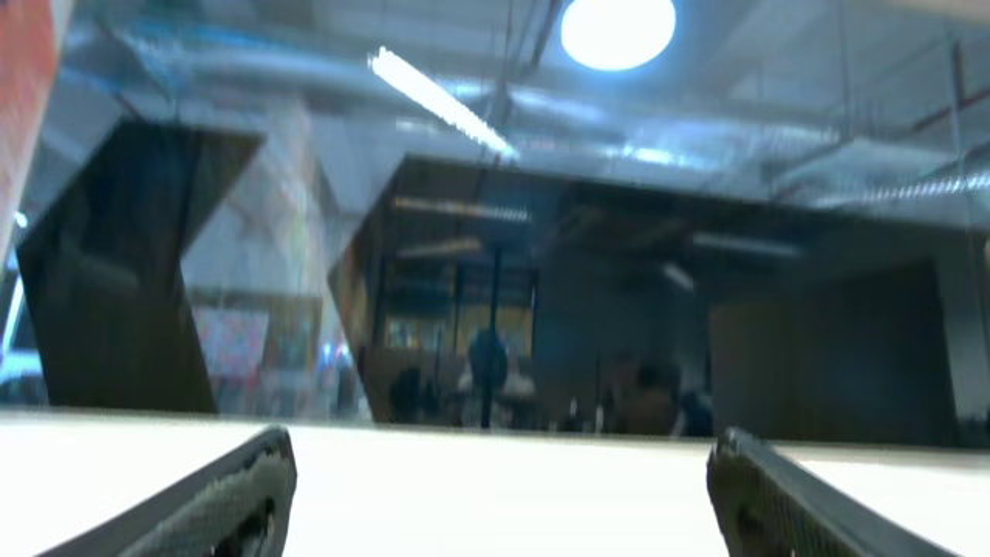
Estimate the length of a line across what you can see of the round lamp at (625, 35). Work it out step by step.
Real size ≈ 18.7 cm
Endpoints: (560, 35), (673, 35)
Size in pixels = 673 − 560 = 113 px
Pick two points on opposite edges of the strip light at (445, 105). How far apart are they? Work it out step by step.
Real size ≈ 26.0 cm
Endpoints: (368, 53), (518, 155)
Size in pixels = √((518 − 368)² + (155 − 53)²) = 181 px
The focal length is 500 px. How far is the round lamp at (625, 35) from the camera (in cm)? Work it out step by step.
Distance from the camera = focal length × real size ÷ size in pixels = 500 × 18.7 ÷ 113 = 82.7 cm
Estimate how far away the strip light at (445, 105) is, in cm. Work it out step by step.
Distance from the camera = focal length × real size ÷ size in pixels = 500 × 26.0 ÷ 181 = 71.8 cm
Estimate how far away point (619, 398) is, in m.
0.739
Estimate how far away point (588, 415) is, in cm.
73.2
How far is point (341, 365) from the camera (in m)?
0.683
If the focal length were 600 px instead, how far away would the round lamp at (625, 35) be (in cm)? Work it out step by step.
Distance from the camera = focal length × real size ÷ size in pixels = 600 × 18.7 ÷ 113 = 99.3 cm
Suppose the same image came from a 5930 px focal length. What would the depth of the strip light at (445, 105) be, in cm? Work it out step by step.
Distance from the camera = focal length × real size ÷ size in pixels = 5930 × 26.0 ÷ 181 = 851.8 cm
